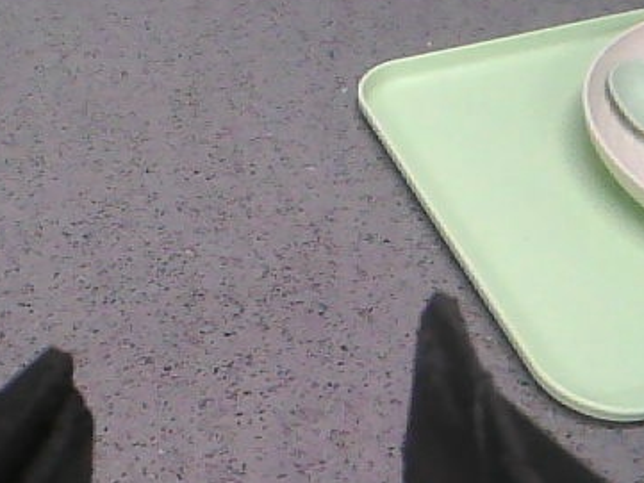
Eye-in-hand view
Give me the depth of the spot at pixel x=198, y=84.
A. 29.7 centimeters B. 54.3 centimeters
B

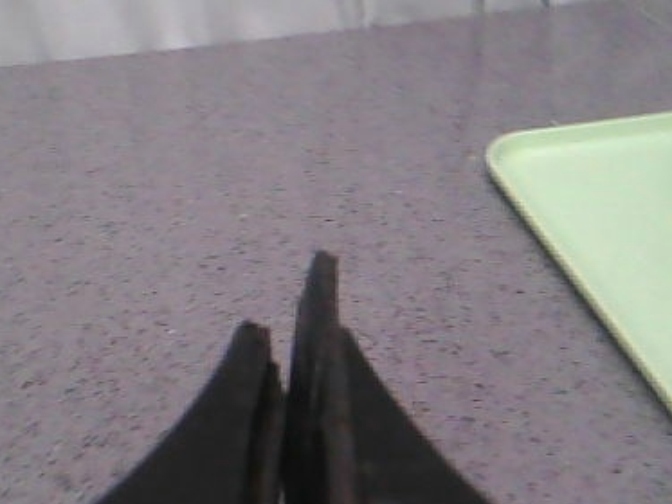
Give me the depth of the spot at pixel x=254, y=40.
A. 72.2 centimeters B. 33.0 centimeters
A

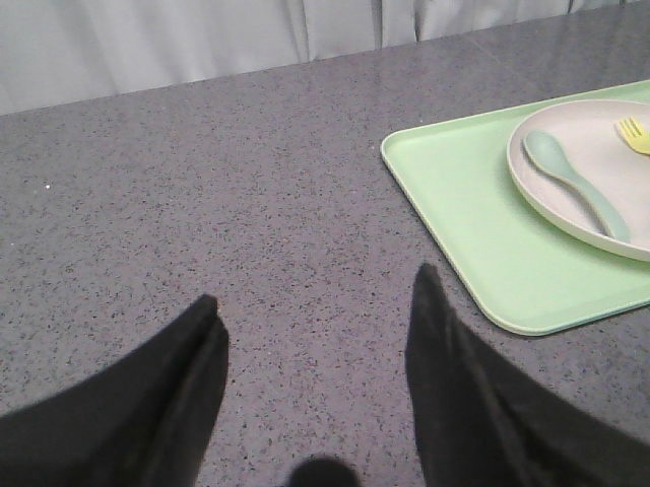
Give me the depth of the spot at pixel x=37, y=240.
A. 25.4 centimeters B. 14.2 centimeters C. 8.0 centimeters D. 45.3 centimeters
D

